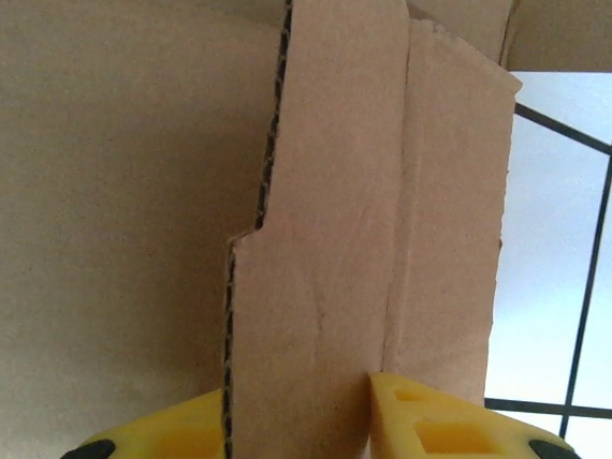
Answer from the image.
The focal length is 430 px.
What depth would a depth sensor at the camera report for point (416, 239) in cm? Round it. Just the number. 11
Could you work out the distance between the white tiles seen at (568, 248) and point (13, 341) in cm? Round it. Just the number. 17
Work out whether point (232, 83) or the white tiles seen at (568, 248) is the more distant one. white tiles seen at (568, 248)
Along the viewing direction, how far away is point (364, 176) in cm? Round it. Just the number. 8
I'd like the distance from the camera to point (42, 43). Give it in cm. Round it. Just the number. 9
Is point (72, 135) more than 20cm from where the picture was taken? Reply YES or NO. NO
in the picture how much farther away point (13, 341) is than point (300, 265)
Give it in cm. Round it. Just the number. 3
